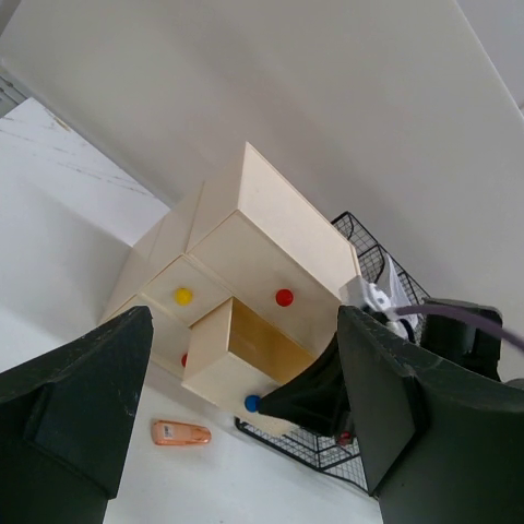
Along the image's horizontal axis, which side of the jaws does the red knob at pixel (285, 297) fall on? right
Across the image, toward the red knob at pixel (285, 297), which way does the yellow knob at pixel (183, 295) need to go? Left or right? right
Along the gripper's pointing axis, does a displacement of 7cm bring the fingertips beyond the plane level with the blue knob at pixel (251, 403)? no
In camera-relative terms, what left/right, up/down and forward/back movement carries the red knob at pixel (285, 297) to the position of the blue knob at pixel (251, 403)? 3.7cm to the left, 11.3cm down and 0.6cm back
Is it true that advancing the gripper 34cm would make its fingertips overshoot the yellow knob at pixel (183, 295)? yes
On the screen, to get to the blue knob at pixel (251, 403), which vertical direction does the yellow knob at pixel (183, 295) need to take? down
